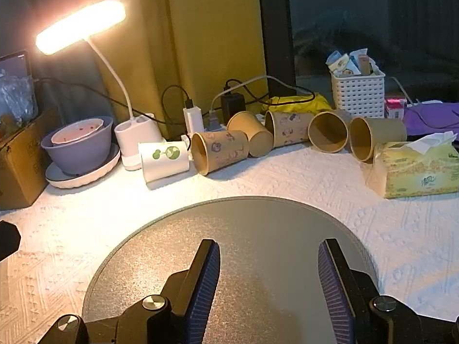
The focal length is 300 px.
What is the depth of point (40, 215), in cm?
40.8
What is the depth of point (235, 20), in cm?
52.2
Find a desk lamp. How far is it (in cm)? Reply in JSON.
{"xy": [96, 18], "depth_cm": 35.6}
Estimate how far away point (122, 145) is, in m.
0.554
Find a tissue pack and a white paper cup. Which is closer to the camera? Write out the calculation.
Tissue pack: at (403, 171), depth ≈ 35.9 cm
White paper cup: at (160, 158), depth ≈ 46.8 cm
Compare the depths: 35.9 < 46.8
Closer: tissue pack
